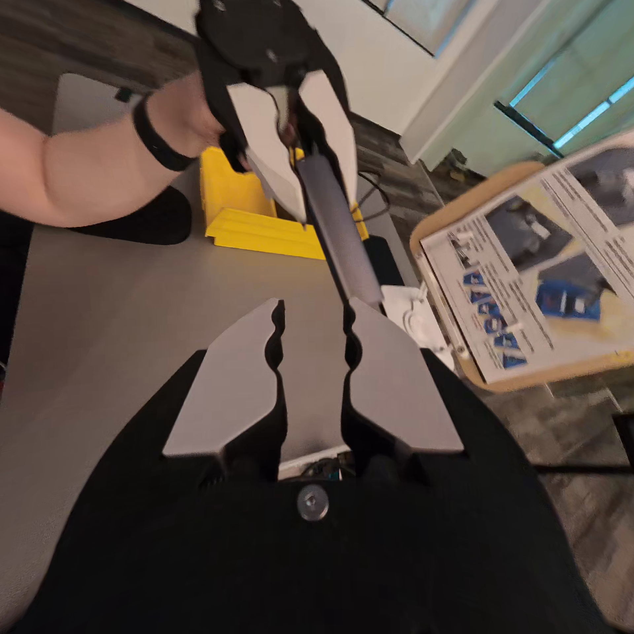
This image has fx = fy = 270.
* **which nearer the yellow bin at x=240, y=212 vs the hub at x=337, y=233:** the hub
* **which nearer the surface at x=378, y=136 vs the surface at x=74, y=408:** the surface at x=74, y=408
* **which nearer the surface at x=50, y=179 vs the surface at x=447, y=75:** the surface at x=50, y=179
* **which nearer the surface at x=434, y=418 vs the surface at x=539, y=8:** the surface at x=434, y=418
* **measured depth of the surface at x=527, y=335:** 0.406 m
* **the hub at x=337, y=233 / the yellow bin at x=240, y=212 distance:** 0.284 m
